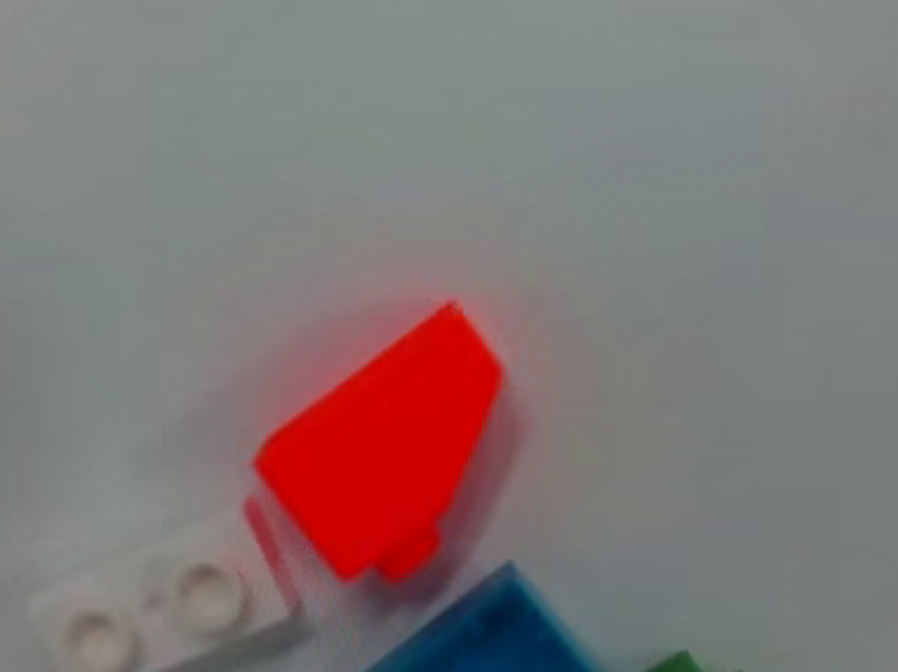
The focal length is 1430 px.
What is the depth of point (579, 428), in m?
0.18
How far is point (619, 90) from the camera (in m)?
0.17
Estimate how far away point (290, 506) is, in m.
0.17
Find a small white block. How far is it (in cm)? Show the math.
Position in the image: (175, 605)
Edges: (53, 656), (272, 563)
Size in pixels = sqrt((272 - 53)^2 + (656 - 563)^2) = 238 px
Real size: about 3.0 cm
Distance from the camera = focal length * real size / size in pixels = 1430 * 3.0 / 238 = 18.0 cm
